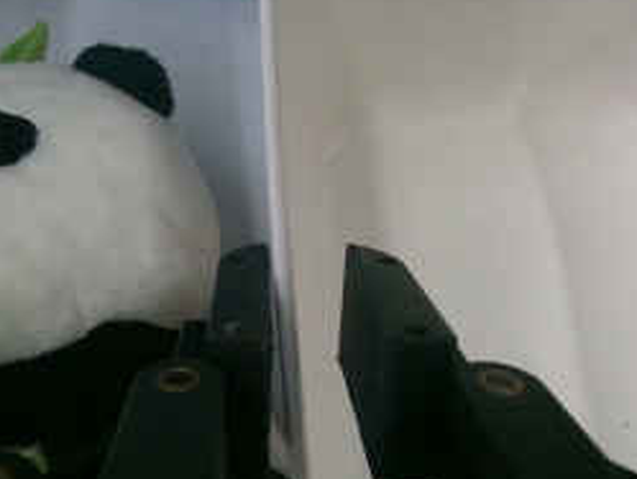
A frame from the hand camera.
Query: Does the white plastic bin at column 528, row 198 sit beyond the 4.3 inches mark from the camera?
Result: yes
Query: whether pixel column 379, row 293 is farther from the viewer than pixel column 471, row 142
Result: no
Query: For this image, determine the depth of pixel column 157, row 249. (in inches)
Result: roughly 5.9 inches
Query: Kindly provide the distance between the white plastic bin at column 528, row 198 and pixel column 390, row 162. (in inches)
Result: roughly 2.4 inches
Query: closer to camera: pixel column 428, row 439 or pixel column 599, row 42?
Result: pixel column 428, row 439
